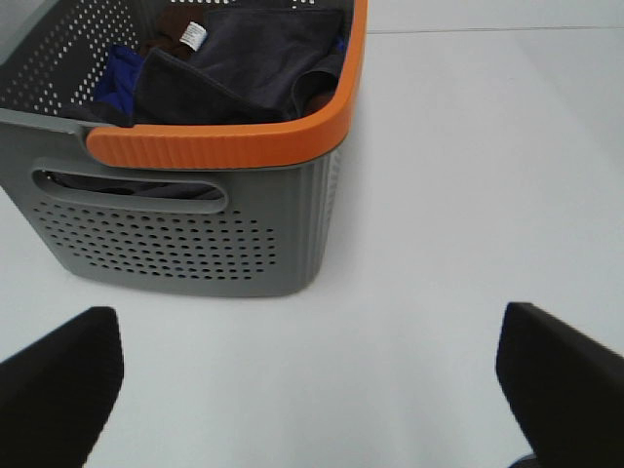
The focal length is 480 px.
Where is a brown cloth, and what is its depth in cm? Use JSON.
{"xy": [171, 23], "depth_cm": 56.0}
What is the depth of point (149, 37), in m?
0.573
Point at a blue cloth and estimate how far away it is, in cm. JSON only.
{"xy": [120, 73], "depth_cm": 49.7}
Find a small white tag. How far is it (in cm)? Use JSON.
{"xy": [193, 36], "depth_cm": 52.6}
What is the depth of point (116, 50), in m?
0.507
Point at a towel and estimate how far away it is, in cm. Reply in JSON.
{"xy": [245, 68], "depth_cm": 51.5}
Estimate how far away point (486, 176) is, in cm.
51.0
